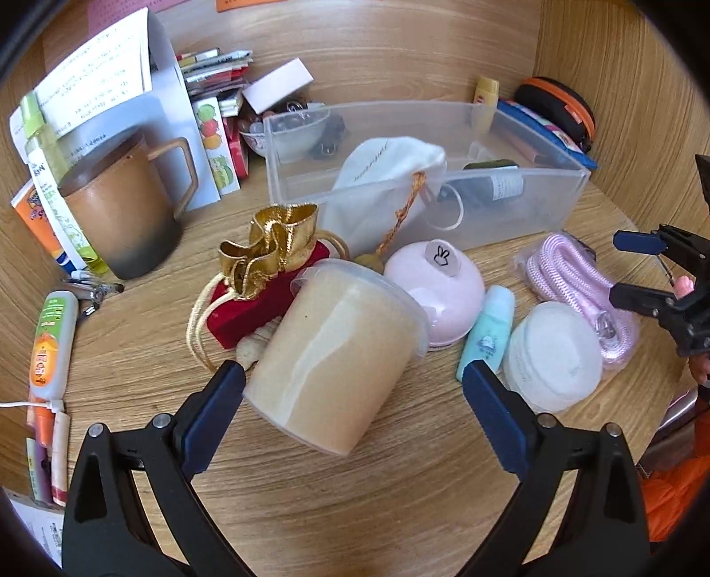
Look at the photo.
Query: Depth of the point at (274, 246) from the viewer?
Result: Somewhere near 100 mm.
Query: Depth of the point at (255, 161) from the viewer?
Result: Somewhere near 303 mm.
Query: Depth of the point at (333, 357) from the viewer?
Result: Somewhere near 92 mm.
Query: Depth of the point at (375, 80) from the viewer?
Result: Somewhere near 305 mm.
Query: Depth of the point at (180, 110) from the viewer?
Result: Somewhere near 165 mm.
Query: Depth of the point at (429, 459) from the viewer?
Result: Somewhere near 117 mm.
